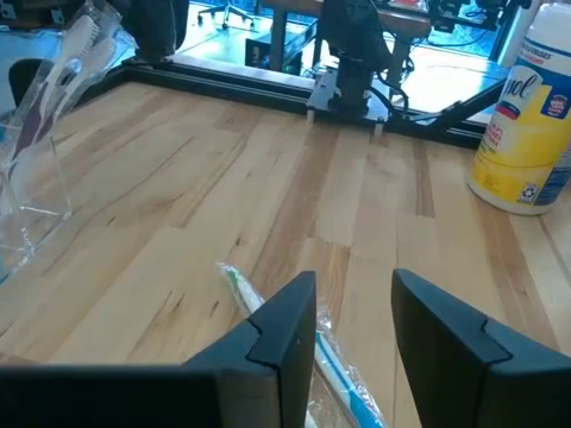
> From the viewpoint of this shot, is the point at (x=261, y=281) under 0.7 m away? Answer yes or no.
Yes.
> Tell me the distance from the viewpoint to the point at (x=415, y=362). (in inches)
3.3 in.
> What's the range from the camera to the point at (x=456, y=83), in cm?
323.2 cm.
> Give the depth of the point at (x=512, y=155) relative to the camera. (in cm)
40.1 cm.
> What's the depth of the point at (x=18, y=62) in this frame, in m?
0.545 m.
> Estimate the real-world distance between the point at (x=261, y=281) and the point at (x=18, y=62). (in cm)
47.7 cm.
